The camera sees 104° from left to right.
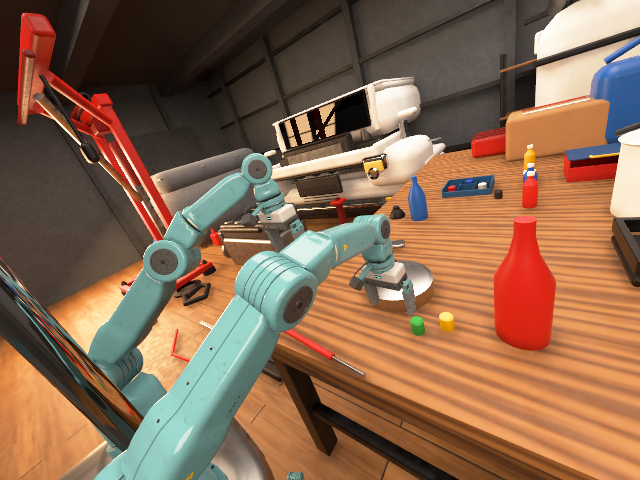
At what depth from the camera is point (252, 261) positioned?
1.166ft

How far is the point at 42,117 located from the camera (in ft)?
15.392

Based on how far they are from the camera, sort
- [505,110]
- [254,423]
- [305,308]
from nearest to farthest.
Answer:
1. [305,308]
2. [254,423]
3. [505,110]

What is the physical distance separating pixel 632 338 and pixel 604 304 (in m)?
0.120

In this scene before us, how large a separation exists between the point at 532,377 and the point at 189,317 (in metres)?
3.166

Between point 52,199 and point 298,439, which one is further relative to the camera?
point 52,199

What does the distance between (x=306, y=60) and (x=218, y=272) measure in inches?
179.13

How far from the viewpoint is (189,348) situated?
2.419m

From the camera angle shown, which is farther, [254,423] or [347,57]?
[347,57]

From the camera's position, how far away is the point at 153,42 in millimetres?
4308

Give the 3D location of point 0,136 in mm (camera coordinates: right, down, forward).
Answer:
(-5516, -1787, 4322)

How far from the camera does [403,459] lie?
2.946 feet

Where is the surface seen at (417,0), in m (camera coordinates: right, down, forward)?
(1.459, -3.585, 3.747)

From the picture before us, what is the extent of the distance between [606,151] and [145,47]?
20.390 feet

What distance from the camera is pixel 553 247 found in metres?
0.955

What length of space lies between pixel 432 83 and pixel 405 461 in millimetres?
4916

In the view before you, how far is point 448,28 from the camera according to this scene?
3.700 metres

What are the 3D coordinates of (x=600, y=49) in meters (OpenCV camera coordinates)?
(2.303, -1.564, 2.055)

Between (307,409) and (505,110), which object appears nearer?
(307,409)

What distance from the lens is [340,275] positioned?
1.210 m

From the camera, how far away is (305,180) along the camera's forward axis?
410.6 centimetres

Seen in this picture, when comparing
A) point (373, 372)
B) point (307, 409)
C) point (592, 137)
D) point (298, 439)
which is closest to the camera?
point (373, 372)

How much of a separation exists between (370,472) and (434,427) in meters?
0.865
